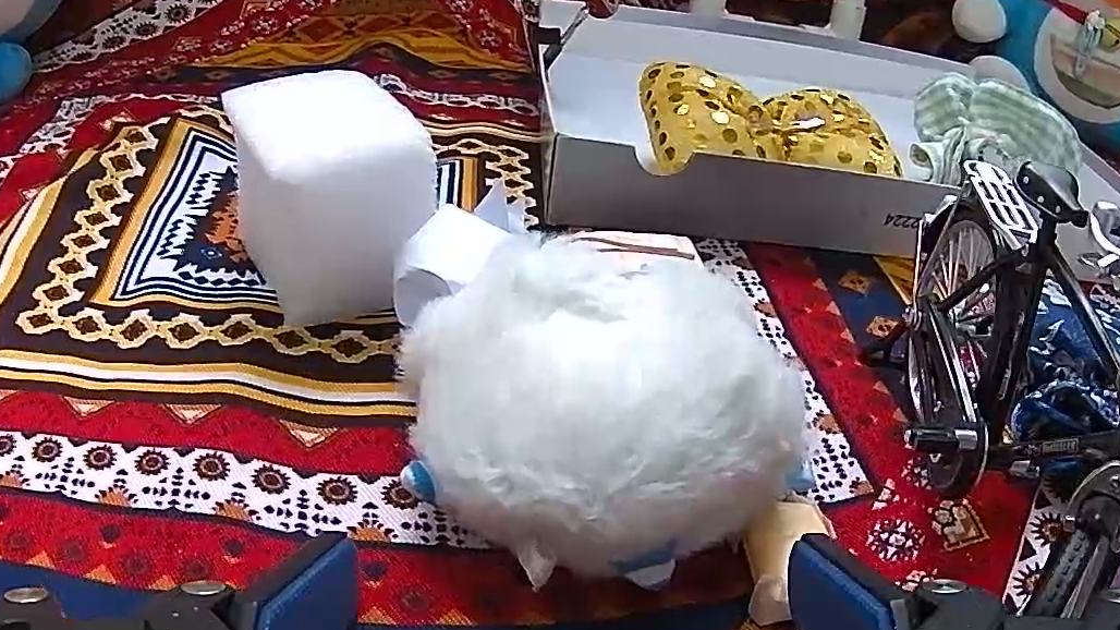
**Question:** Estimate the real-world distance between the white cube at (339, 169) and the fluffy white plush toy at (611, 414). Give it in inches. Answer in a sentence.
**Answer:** Measured in 3D, the distance from the white cube at (339, 169) to the fluffy white plush toy at (611, 414) is 4.0 inches.

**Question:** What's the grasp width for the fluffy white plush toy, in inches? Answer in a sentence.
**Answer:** Width-wise, the fluffy white plush toy comes in at 3.1 inches.

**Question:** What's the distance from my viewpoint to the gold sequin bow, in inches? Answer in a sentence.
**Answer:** From the lens, the gold sequin bow is about 11.6 inches away.

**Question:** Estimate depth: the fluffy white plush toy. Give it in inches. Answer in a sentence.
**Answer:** Seen from the camera, the fluffy white plush toy lies at a depth of 6.2 inches.

